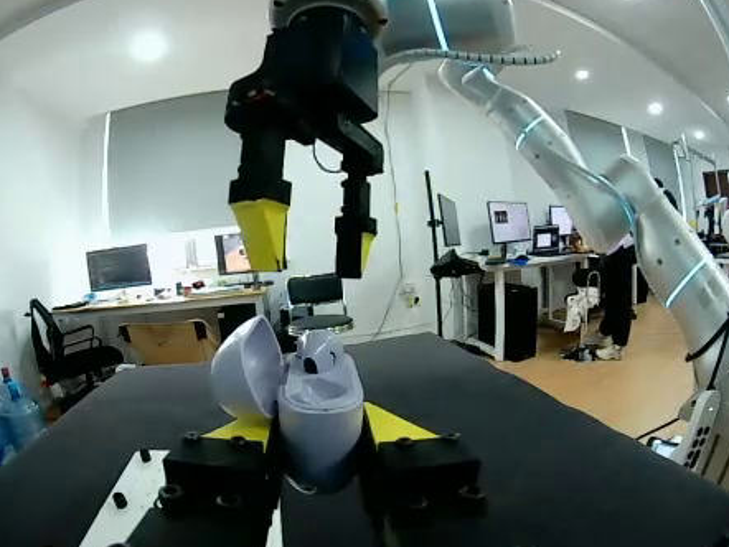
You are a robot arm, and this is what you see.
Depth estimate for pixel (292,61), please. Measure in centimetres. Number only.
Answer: 19.0
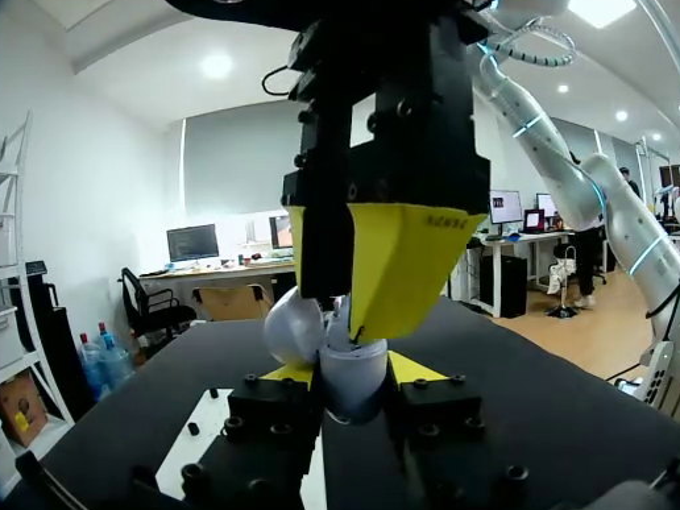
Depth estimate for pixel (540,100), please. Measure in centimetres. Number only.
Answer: 252.3
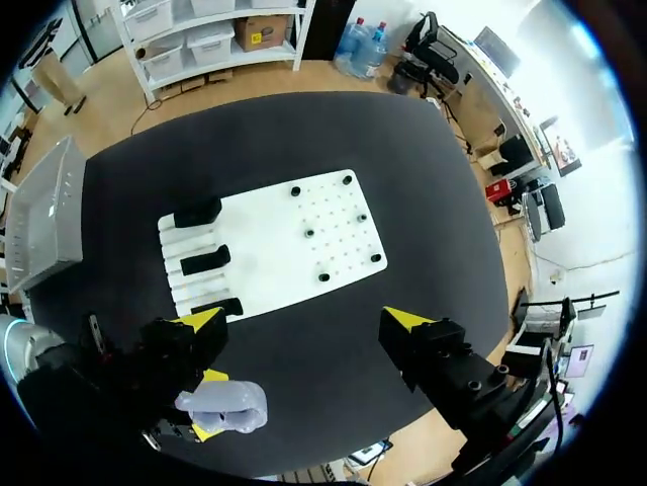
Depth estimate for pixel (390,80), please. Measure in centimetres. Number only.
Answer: 144.4
